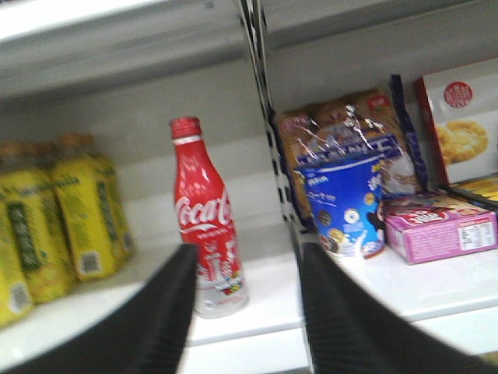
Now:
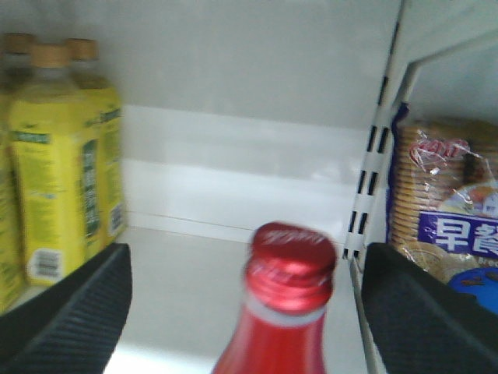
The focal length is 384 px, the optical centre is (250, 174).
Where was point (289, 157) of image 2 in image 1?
[225, 166]
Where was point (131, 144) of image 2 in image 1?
[126, 191]
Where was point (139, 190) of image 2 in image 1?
[138, 221]
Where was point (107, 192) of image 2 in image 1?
[117, 221]
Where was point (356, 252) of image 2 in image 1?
[291, 215]
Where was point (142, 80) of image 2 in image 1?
[124, 149]
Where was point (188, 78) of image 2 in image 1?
[151, 138]
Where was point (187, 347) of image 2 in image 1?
hidden
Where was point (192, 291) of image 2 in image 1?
hidden
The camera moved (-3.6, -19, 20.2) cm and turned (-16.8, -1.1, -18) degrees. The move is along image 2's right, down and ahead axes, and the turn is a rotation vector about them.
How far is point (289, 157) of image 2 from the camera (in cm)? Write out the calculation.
Match in image 1: (225, 166)
Lens distortion: small
With the camera's turn undone = (225, 166) rotated by (16.8, 1.1, 18) degrees = (253, 45)
Parallax in y = 45 − 157 = -112 px
Pixels from centre = 45 − 174 = -129 px
Depth = (focal length × move down − pixels from centre × move ahead) / parallax = (384 × (-19) − (-129) × 20.2) / (-112) = (-7296 − (-2605.8)) / (-112) = -4690.2 / (-112) = 41.9 cm
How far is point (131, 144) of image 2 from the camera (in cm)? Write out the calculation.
Match in image 1: (126, 191)
Lens distortion: small
With the camera's turn undone = (126, 191) rotated by (16.8, 1.1, 18) degrees = (148, 38)
Parallax in y = 38 − 144 = -106 px
Pixels from centre = 38 − 174 = -136 px
Depth = (focal length × move down − pixels from centre × move ahead) / parallax = (384 × (-19) − (-136) × 20.2) / (-106) = (-7296 − (-2747.2)) / (-106) = -4548.8 / (-106) = 42.9 cm
